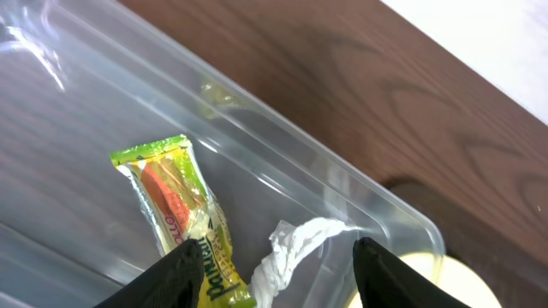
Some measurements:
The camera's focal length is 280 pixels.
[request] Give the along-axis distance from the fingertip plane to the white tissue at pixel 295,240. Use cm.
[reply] That'd be 8.8 cm.
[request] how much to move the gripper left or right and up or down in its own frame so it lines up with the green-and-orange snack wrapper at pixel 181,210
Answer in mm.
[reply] The alignment correction needed for the green-and-orange snack wrapper at pixel 181,210 in gripper coordinates is 63 mm left and 45 mm down.
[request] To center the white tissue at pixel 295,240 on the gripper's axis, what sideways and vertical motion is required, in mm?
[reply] In the end effector's frame, pointing the fingers straight at the white tissue at pixel 295,240 calls for a shift of 15 mm right and 77 mm down.
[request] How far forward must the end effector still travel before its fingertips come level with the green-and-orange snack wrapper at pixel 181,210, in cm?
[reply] Around 8.1 cm to go.
